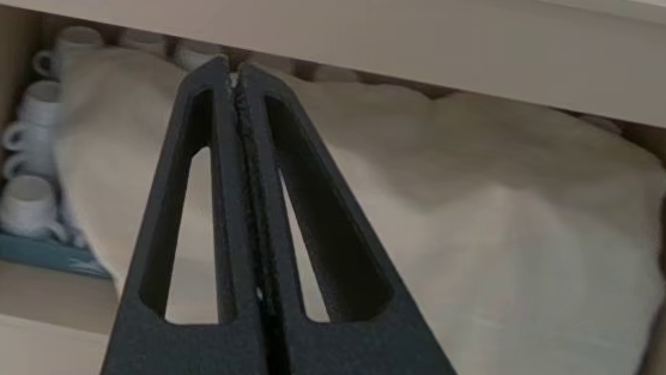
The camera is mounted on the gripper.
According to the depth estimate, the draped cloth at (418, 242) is 0.91 m from the camera.
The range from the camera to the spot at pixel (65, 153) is 0.86 m.
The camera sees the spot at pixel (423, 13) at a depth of 0.64 m.
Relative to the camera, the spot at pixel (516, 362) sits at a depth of 0.94 m.
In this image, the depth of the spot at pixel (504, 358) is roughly 0.94 m.
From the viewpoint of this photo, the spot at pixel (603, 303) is 0.97 m away.
